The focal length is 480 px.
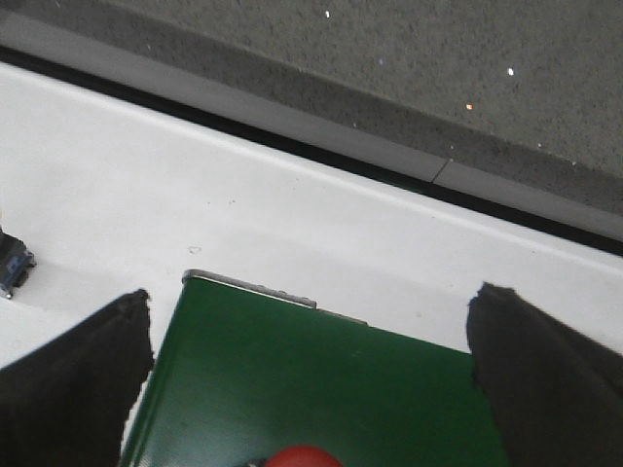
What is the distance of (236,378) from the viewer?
9.93 inches

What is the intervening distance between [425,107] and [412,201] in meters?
0.099

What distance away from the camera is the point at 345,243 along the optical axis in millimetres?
389

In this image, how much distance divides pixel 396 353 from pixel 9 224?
28.0cm

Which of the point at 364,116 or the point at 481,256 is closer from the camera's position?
the point at 364,116

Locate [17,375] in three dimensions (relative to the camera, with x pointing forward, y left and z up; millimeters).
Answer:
(70, 43, -24)

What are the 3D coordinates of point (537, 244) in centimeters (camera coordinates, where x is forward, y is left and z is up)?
(43.3, -20.3, -3.0)

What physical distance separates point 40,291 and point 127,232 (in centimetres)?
6.7

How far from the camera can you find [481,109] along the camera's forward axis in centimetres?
37.3

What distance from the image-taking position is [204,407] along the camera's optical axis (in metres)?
0.242

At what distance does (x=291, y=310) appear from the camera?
278mm

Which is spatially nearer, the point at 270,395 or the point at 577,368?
the point at 577,368

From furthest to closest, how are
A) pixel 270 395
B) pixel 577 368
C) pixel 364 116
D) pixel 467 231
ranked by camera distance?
pixel 467 231
pixel 364 116
pixel 270 395
pixel 577 368

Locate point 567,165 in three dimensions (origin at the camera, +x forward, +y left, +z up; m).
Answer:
(0.370, -0.196, 0.035)

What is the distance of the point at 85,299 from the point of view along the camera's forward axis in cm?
32.5

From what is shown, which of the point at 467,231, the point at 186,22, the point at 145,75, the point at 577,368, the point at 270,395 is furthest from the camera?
the point at 467,231

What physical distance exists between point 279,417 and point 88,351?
7.43 inches

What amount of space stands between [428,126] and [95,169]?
0.857 ft

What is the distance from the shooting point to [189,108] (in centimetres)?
42.4

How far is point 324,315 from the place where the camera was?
28.0cm

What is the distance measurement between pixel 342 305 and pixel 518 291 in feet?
0.515

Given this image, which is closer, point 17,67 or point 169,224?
point 169,224

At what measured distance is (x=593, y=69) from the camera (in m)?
0.440
